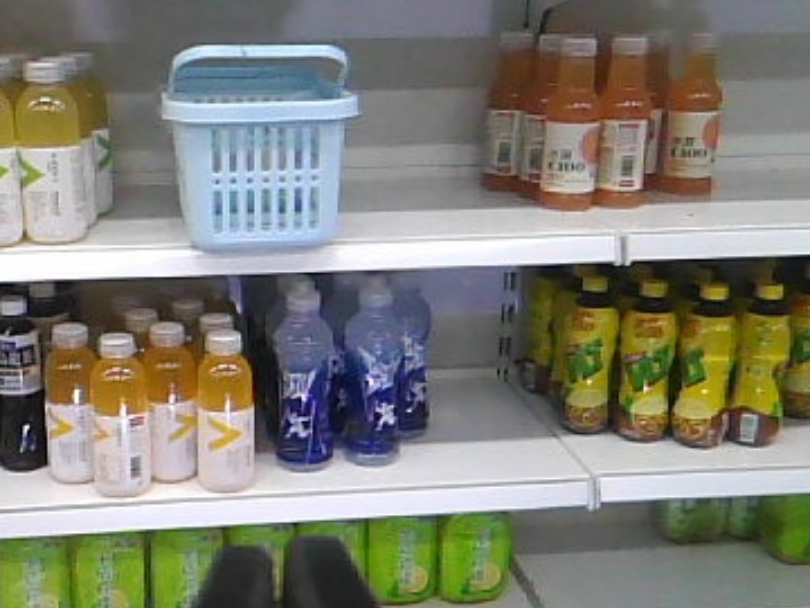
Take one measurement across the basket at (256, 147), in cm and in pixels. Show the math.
Physical size ≈ 16.4 cm
Endpoints: (176, 147), (340, 147)
Size in the image = 340 - 176 = 164 px
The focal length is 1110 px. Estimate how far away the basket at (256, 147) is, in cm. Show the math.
Depth = focal length × physical size / size in the image = 1110 × 16.4 / 164 = 111.0 cm
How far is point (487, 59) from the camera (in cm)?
149.2
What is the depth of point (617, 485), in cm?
131.9
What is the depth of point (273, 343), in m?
1.373
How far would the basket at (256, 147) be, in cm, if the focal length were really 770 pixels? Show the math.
Depth = focal length × physical size / size in the image = 770 × 16.4 / 164 = 77.0 cm
